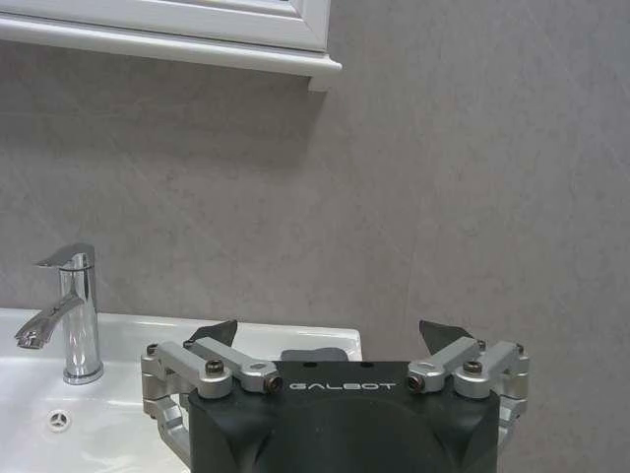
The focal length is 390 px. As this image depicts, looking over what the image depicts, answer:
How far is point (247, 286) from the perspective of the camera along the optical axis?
60.6cm

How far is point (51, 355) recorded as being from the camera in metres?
0.566

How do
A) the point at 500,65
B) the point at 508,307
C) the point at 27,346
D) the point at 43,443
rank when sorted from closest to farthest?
the point at 27,346 → the point at 43,443 → the point at 500,65 → the point at 508,307

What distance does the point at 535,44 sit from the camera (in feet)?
1.873

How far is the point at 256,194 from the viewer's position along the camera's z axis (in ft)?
1.901

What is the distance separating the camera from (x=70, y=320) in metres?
0.505

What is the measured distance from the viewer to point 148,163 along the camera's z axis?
21.95 inches

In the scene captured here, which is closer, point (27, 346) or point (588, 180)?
point (27, 346)

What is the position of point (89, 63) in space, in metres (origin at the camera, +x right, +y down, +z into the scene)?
(-0.305, -0.244, 0.526)

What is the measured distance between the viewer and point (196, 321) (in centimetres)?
60.3

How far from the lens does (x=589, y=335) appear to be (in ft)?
2.190

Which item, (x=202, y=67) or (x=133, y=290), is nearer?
(x=202, y=67)

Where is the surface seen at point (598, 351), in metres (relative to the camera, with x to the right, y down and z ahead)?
(0.514, 0.199, 0.674)

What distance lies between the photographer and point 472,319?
64.8 cm

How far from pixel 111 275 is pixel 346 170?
392 millimetres

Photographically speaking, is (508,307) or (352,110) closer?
(352,110)

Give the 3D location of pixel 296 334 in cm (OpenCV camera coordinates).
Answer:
(-2.0, 14.9, 60.1)

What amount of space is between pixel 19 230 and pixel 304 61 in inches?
18.83

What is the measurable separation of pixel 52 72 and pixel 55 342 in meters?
0.387

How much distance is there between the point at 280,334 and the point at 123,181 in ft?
1.074

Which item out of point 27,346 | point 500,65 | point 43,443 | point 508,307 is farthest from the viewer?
point 508,307

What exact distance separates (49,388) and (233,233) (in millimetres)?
324

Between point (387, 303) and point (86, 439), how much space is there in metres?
0.464
